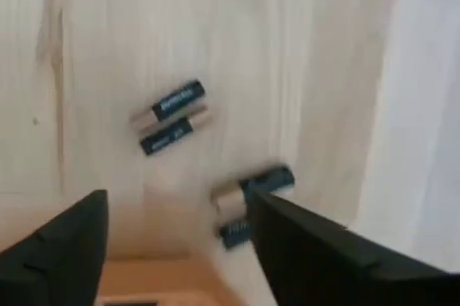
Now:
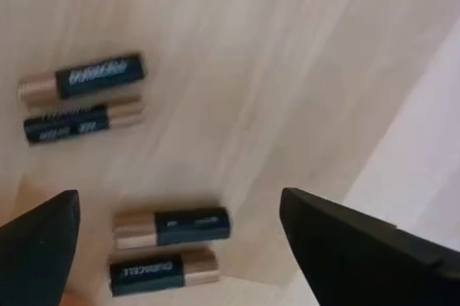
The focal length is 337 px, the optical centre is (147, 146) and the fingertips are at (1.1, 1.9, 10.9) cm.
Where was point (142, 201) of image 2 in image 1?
[226, 175]
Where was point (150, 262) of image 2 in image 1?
[244, 218]
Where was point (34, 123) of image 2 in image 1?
[145, 141]
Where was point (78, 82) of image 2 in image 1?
[167, 108]
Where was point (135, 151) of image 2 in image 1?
[212, 141]
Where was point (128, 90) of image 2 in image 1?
[197, 104]
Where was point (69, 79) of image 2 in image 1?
[161, 107]
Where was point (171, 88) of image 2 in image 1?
[223, 95]
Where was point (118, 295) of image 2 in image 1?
[230, 249]
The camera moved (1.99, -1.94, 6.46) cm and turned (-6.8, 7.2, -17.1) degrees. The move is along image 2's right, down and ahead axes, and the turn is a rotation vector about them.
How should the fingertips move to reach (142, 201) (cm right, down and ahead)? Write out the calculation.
In image 1: (226, 175)
Lens distortion: small
Without the rotation = (226, 175) rotated by (6.8, -7.2, 17.1) degrees = (177, 150)
Parallax in y = 150 − 201 = -51 px
Pixels from centre = 150 − 146 = 4 px
Depth = (focal length × move down − pixels from centre × move ahead) ÷ parallax = (337 × (-1.94) − 4 × 6.46) ÷ (-51) = (-653.78 − 25.84) ÷ (-51) = -679.62 ÷ (-51) = 13.3 cm
Right of the camera = (x − centre x) × depth ÷ focal length = (142 − 147) × 13.3 ÷ 337 = -0.2 cm
Down from the camera = (y − centre y) × depth ÷ focal length = (201 − 146) × 13.3 ÷ 337 = 2.2 cm
From the fingertips = (right, down, depth) − fingertips = (-0.2, 2.2, 13.3) − (1.1, 1.9, 10.9) = (-1.3, 0.3, 2.4) cm
Is that point where the fingertips would close? no
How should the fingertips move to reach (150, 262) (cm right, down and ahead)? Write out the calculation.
In image 1: (244, 218)
Lens distortion: small
Without the rotation = (244, 218) rotated by (6.8, -7.2, 17.1) degrees = (180, 194)
Parallax in y = 194 − 262 = -68 px
Pixels from centre = 194 − 146 = 48 px
Depth = (focal length × move down − pixels from centre × move ahead) ÷ parallax = (337 × (-1.94) − 48 × 6.46) ÷ (-68) = (-653.78 − 310.08) ÷ (-68) = -963.86 ÷ (-68) = 14.2 cm
Right of the camera = (x − centre x) × depth ÷ focal length = (150 − 147) × 14.2 ÷ 337 = 0.1 cm
Down from the camera = (y − centre y) × depth ÷ focal length = (262 − 146) × 14.2 ÷ 337 = 4.9 cm
From the fingertips = (right, down, depth) − fingertips = (0.1, 4.9, 14.2) − (1.1, 1.9, 10.9) = (-1.0, 3.0, 3.3) cm
Is that point where the fingertips would close? no
